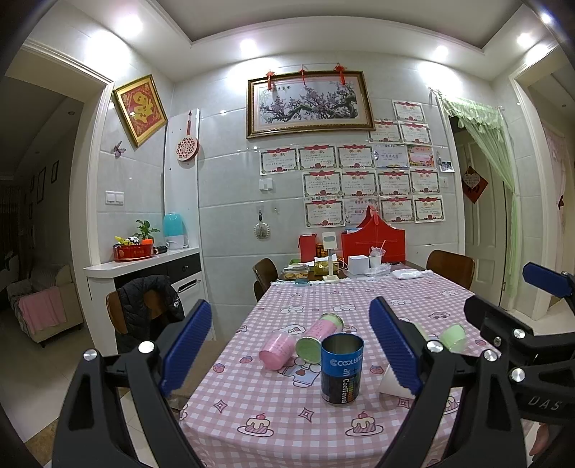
Do you have the blue metal can-like cup in sight? Write 1 for yes and 0 for no. -> 1
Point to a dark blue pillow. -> There isn't a dark blue pillow in this view.
If I'm looking through this camera, how far away is the pink checked tablecloth at <288, 425> (m)? -> ~0.25 m
Is a pink cup visible? Write 1 for yes and 0 for no. -> 1
